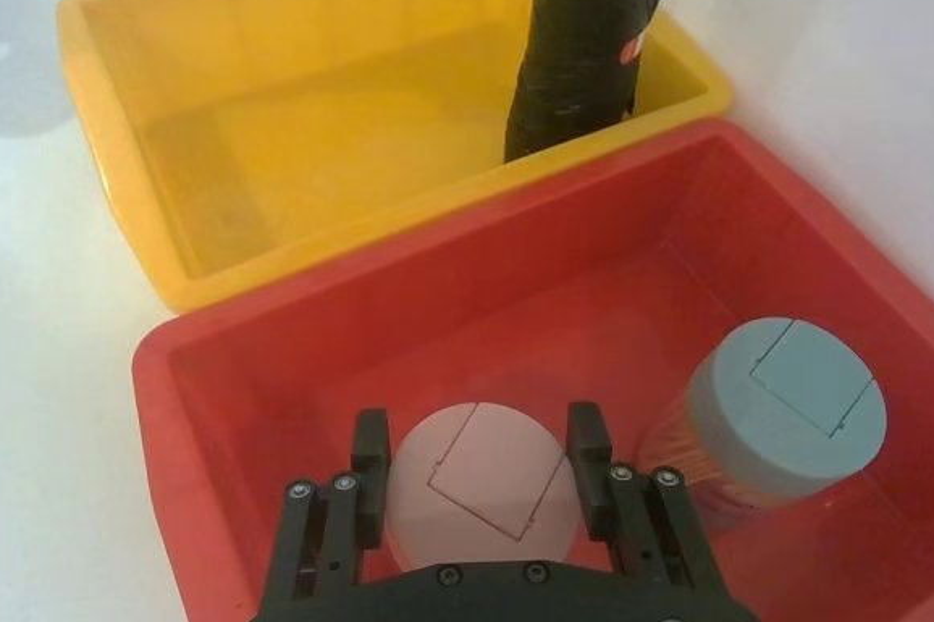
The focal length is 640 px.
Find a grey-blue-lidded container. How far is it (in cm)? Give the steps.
Position in the image: (782, 409)
Edge pixels: (729, 335), (839, 481)
Span in pixels = √((839 - 729)² + (481 - 335)²) = 183 px
Actual span ≈ 4.7 cm
Depth = focal length × actual span / span in pixels = 640 × 4.7 / 183 = 16.4 cm
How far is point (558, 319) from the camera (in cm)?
27.5
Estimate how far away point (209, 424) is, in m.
0.210
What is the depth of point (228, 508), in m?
0.179
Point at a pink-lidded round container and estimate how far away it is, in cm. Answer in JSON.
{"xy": [475, 482], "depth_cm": 16.2}
